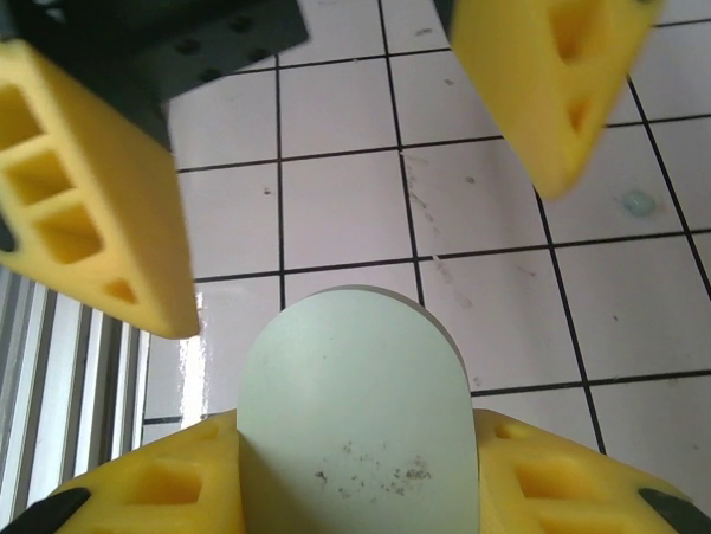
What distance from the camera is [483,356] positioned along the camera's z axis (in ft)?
1.04

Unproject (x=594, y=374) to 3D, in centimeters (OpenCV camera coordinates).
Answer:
(15.9, 7.2, 31.0)

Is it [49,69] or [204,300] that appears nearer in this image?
[49,69]

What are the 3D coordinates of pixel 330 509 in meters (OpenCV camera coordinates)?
(-0.004, 0.039, 0.074)

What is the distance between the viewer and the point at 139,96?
111 millimetres

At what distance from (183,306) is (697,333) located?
346 mm

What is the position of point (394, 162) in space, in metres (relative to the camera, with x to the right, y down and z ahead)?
(0.032, -0.084, 0.379)

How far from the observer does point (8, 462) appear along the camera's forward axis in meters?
0.31

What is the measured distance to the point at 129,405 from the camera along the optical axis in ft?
1.05

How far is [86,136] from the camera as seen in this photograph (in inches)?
3.47

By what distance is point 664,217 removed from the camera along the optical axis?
348 mm

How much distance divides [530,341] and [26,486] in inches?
13.84

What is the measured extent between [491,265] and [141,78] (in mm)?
279

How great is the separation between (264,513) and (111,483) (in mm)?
24

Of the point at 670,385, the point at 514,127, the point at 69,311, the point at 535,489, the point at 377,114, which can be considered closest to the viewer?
the point at 535,489

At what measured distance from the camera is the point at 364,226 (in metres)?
0.36

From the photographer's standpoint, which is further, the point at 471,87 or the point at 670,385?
the point at 471,87

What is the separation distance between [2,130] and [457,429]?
99 mm

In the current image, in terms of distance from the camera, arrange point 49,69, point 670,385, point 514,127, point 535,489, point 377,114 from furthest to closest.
1. point 377,114
2. point 670,385
3. point 514,127
4. point 49,69
5. point 535,489

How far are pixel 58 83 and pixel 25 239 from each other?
0.03 m

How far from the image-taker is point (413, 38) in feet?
1.40

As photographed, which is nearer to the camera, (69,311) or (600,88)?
(600,88)

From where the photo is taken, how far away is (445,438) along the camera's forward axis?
0.07 metres
